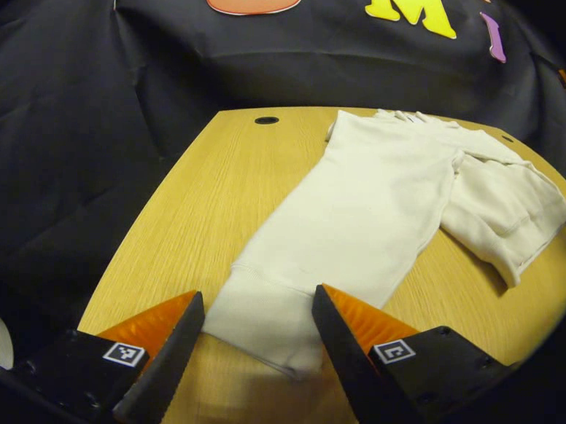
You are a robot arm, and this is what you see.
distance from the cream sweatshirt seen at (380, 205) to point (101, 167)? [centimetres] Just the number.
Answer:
60.5
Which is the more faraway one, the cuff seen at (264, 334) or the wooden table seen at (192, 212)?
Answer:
wooden table
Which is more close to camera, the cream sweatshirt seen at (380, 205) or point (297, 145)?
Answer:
cream sweatshirt seen at (380, 205)
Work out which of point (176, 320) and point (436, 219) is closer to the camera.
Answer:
point (176, 320)
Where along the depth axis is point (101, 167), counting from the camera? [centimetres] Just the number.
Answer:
44.6
